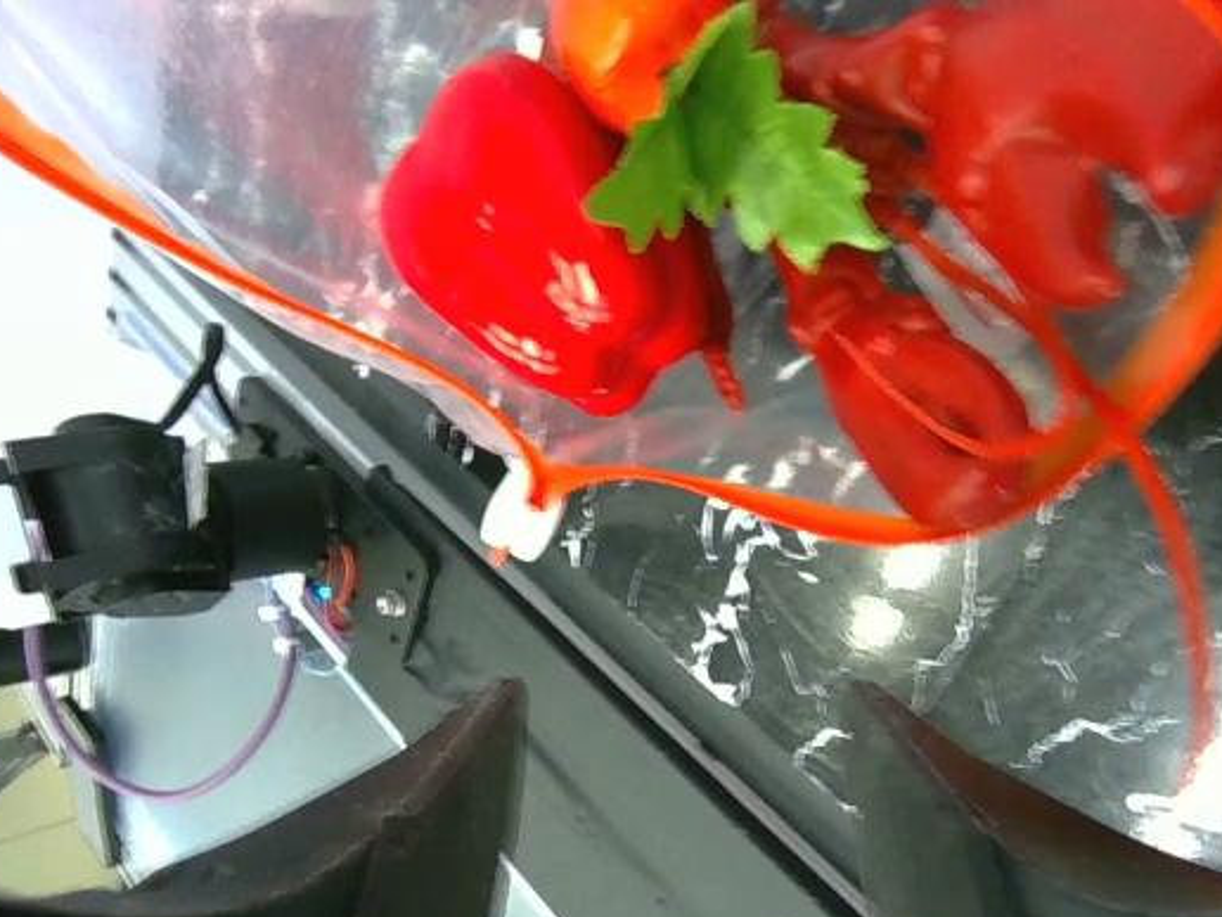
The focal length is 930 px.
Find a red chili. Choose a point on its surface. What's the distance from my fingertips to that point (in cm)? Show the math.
Where the fingertips would meet: at (682, 700), depth ≈ 14.9 cm
Red chili: at (491, 238), depth ≈ 22.6 cm
Ahead = object depth - fingertip depth = 22.6 - 14.9 = 7.7 cm
Right of the fingertips ≈ -4.8 cm
Down from the fingertips ≈ -10.3 cm
Total distance = √(ahead² + right² + down²) = √(7.7² + (-4.8)² + (-10.3)²) = 13.7 cm
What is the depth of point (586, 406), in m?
0.24
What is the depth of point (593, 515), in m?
0.39
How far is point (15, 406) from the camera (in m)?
0.66
